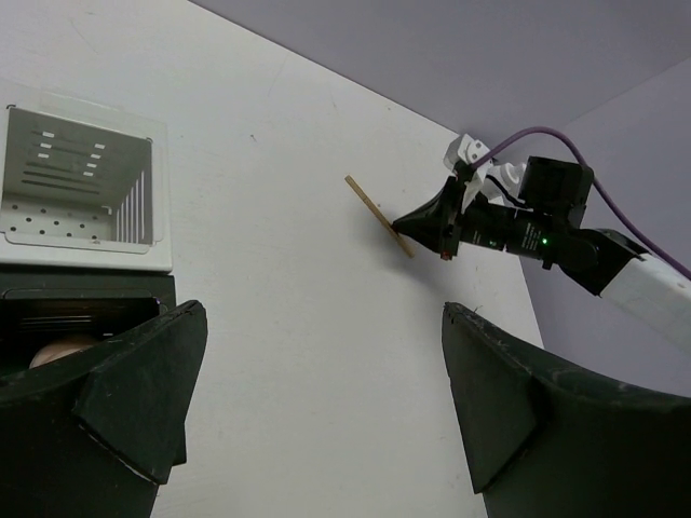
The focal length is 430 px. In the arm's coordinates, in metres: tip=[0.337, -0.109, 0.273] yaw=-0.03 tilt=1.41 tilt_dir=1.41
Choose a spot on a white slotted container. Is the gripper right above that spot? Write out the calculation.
White slotted container: pixel (84, 202)
Where the gripper would land: (116, 402)
Error right in the image ≈ -0.066 m
Error up in the image ≈ 0.141 m
Image right, in the arm's axes = (cos(yaw), sin(yaw)) = (cos(-0.03), sin(-0.03)) = (1.000, -0.030)
Image up, in the arm's axes = (-sin(yaw), cos(yaw)) = (0.030, 1.000)
Move = error right × image right + error up × image up = -0.066 × (1.000, -0.030) + 0.141 × (0.030, 1.000) = (-0.062, 0.143) m
Target = tip + move = (0.337, -0.109) + (-0.062, 0.143) = (0.275, 0.034) m
Length of the move = √((-0.062)² + 0.143²) = 0.156 m
Lined up (within 0.02 m)? 0.156 ≥ 0.02, so no
